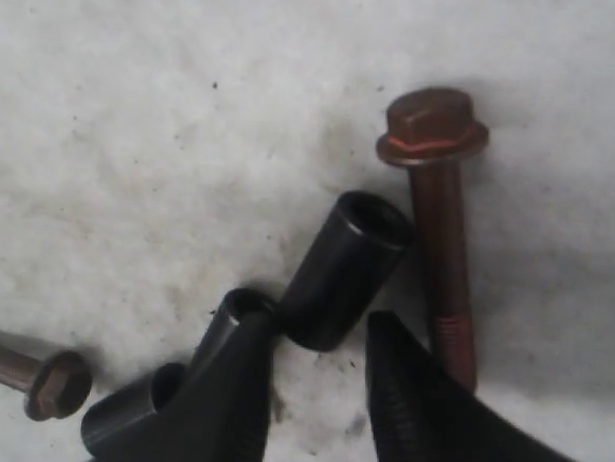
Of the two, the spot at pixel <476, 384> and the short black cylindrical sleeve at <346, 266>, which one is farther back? The spot at pixel <476, 384>.
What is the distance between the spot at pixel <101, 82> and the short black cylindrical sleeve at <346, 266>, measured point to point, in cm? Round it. 7 centimetres.
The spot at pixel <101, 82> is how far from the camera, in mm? 120 millimetres.
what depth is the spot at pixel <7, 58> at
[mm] 124 millimetres.
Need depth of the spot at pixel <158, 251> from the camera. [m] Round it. 0.14 metres.
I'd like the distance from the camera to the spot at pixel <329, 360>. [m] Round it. 0.14 metres.
